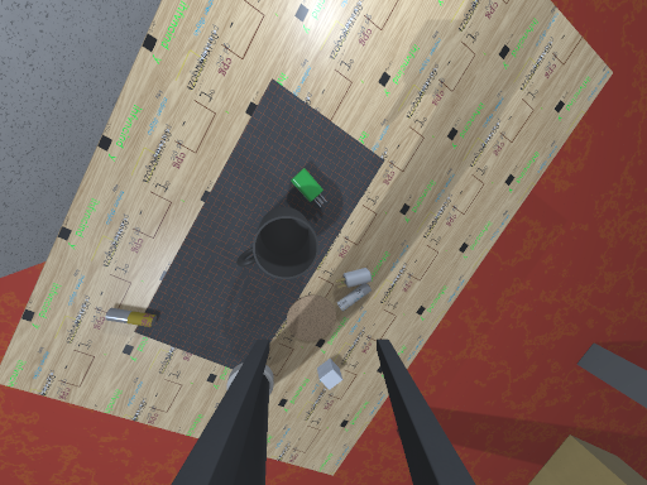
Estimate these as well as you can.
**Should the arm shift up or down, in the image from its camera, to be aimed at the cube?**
Down

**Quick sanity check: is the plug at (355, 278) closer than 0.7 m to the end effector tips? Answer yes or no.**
Yes

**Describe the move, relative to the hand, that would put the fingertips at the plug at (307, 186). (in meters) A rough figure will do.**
0.02 m to the left / 0.08 m up / 0.31 m forward

